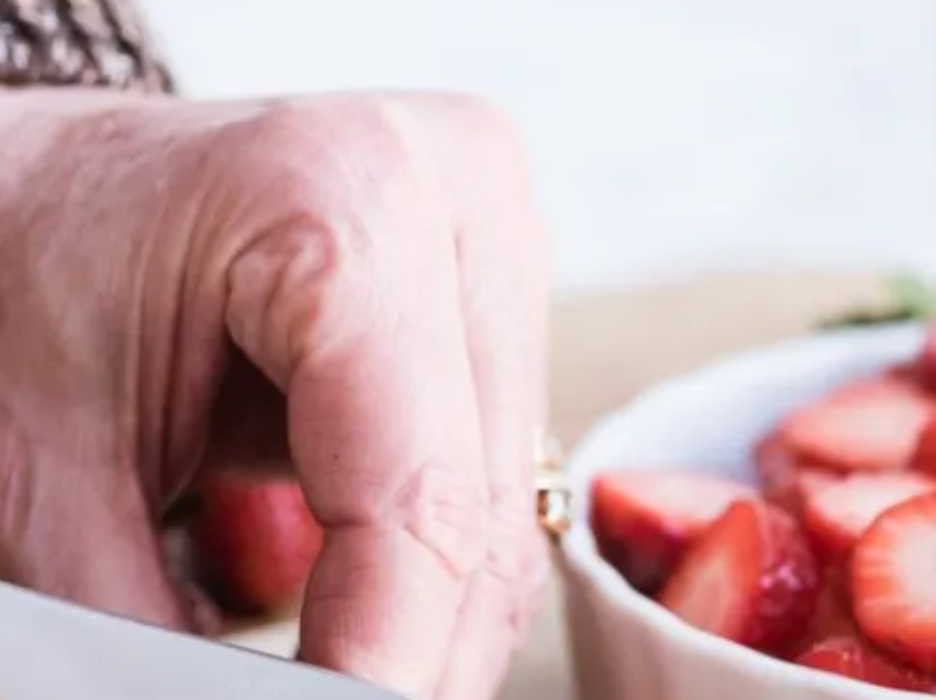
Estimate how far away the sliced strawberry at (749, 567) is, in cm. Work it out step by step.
Opposite edges: (785, 511), (716, 636)
Real size ≈ 1.8 cm
Apparent size = √((785 - 716)² + (636 - 511)²) = 143 px
Focal length ≈ 4460 px
Depth = focal length × real size / apparent size = 4460 × 1.8 / 143 = 56.1 cm
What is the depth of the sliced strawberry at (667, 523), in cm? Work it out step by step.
Opposite edges: (589, 494), (754, 494)
Real size ≈ 2.2 cm
Apparent size = 754 - 589 = 165 px
Depth = focal length × real size / apparent size = 4460 × 2.2 / 165 = 59.5 cm
